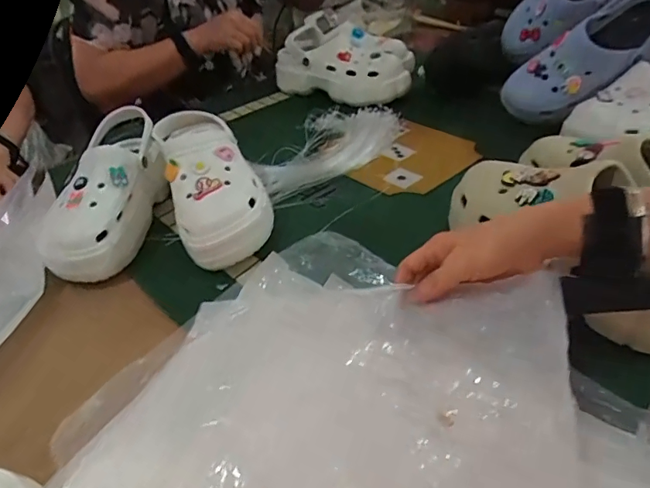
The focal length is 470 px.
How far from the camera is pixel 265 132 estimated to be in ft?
2.910

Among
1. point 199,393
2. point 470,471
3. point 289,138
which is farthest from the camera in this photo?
point 289,138

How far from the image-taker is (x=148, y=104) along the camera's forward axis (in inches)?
42.32

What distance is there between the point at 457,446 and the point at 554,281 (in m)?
0.175

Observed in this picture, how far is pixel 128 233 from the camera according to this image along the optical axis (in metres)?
0.573

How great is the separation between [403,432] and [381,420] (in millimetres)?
14

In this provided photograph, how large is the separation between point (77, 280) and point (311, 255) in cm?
27.8

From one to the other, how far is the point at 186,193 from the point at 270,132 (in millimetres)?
378

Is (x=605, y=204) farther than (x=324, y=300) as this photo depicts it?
No

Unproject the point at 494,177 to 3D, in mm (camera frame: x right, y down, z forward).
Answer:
(184, -72, 505)

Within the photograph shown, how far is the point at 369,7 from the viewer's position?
5.194 feet

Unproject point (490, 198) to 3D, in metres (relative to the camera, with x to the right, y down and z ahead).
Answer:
(0.175, -0.048, 0.494)

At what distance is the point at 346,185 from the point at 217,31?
465 millimetres

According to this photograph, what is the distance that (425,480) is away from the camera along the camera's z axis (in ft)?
0.872

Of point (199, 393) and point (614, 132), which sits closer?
point (199, 393)

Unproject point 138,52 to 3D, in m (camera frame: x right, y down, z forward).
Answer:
(-0.374, -0.385, 0.939)

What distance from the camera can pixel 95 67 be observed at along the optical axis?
3.045 feet

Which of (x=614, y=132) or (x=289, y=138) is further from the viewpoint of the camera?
(x=289, y=138)

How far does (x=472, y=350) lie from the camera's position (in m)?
0.350

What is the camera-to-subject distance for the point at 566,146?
0.556 meters

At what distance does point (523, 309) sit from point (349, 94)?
0.663 m

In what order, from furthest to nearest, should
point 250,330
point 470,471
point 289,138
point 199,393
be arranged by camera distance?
point 289,138, point 250,330, point 199,393, point 470,471

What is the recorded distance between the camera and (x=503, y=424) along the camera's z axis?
11.54 inches
